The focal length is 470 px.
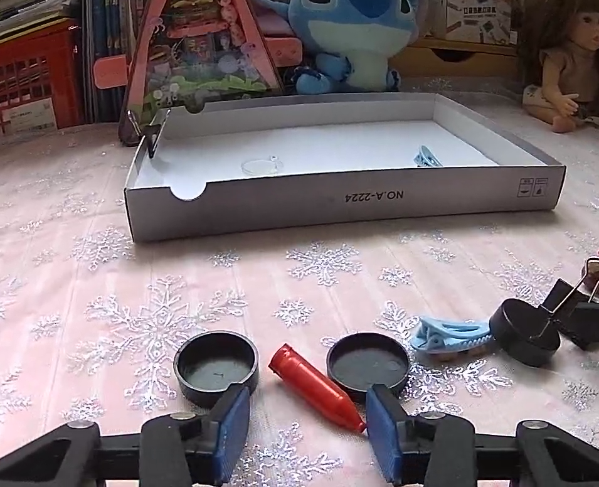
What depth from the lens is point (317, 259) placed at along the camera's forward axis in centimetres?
25.7

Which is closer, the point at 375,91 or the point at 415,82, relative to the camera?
the point at 375,91

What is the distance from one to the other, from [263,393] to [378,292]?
0.275ft

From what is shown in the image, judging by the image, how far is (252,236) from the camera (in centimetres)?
27.8

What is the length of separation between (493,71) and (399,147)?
33.5 centimetres

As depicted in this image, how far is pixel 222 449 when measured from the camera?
0.325 feet

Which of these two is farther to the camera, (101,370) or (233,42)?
(233,42)

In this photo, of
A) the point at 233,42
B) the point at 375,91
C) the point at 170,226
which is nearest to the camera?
the point at 170,226

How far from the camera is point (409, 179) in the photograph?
282 mm

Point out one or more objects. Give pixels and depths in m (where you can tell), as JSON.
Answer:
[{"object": "blue clip", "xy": [425, 158]}, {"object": "red cap", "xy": [314, 391], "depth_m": 0.164}, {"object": "pink snowflake cloth", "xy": [0, 294], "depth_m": 0.229}, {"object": "grey box", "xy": [345, 200], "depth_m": 0.281}]

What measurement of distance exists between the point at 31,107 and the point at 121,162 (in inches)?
8.27

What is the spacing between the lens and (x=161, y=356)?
0.628ft

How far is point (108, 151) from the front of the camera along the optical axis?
0.44m

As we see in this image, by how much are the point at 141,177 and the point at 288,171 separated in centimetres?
11.7

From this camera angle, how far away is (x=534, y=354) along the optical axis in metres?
0.17

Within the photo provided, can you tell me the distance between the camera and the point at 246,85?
1.574ft

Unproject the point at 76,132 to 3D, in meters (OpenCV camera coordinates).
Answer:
(-0.259, -0.134, 0.493)

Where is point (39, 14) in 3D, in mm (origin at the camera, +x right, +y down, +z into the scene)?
(-293, -264, 425)
